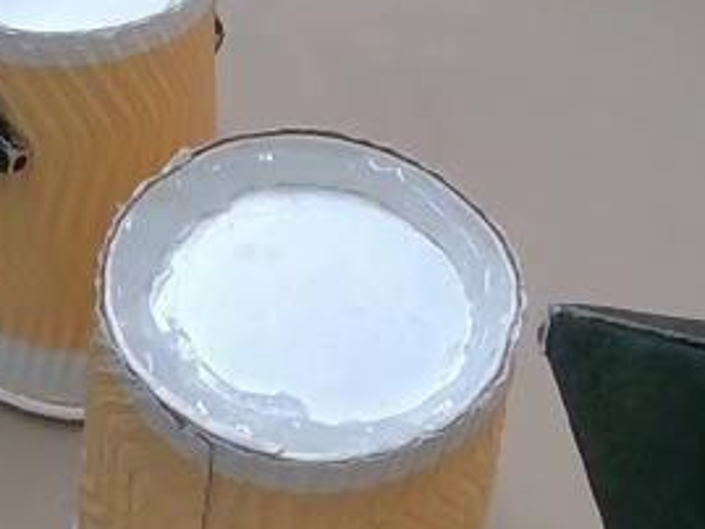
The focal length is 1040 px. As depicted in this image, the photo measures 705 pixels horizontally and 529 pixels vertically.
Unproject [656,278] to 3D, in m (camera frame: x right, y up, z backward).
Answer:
(0.069, -0.003, -0.258)

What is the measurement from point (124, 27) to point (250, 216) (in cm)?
4.2

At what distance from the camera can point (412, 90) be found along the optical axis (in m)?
0.292

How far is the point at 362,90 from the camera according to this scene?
289mm

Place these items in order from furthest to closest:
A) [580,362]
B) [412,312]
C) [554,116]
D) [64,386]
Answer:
[554,116] > [64,386] > [412,312] > [580,362]

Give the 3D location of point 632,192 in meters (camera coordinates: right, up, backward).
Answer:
(0.068, 0.018, -0.276)

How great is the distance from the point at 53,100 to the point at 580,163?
15.9 centimetres

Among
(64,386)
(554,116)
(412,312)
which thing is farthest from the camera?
(554,116)

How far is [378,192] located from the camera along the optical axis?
14.9 centimetres

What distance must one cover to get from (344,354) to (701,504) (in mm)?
55

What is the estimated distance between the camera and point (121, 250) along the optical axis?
13.6 cm

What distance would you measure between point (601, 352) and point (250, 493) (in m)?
0.048

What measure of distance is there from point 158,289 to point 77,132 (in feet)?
0.146

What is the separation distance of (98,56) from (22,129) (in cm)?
1.8

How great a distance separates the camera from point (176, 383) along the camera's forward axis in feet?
0.408

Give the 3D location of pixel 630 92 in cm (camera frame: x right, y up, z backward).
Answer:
(7.5, 4.7, -30.3)

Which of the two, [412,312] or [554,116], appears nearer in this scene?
[412,312]

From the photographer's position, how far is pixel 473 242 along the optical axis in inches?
5.70

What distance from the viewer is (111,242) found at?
0.136m

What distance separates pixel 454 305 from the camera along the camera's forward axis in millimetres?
139

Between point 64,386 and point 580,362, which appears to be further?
point 64,386

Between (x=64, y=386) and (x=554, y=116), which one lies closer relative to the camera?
(x=64, y=386)

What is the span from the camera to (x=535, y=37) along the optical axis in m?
0.315
